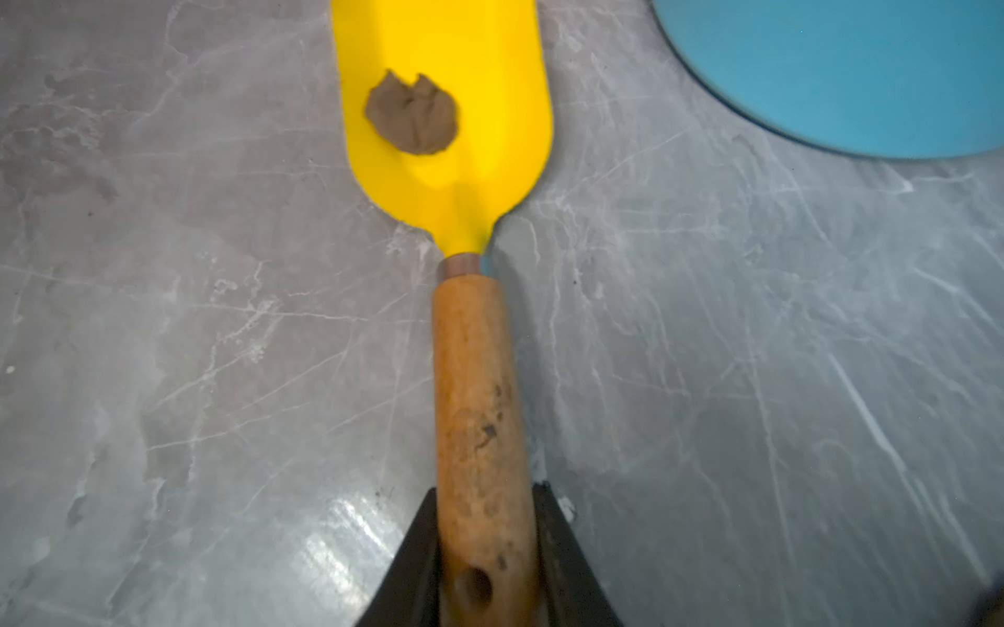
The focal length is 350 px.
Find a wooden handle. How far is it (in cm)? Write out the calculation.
Location: (482, 490)
Edges: (437, 454), (526, 448)
Apparent size = sqrt((526 - 437)^2 + (454 - 448)^2) = 89 px
Physical size: about 2.2 cm
Depth = focal length * physical size / apparent size = 350 * 2.2 / 89 = 8.7 cm
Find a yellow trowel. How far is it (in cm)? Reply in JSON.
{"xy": [472, 44], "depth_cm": 13.6}
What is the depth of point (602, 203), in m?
0.125
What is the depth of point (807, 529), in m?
0.098
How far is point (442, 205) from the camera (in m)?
0.121
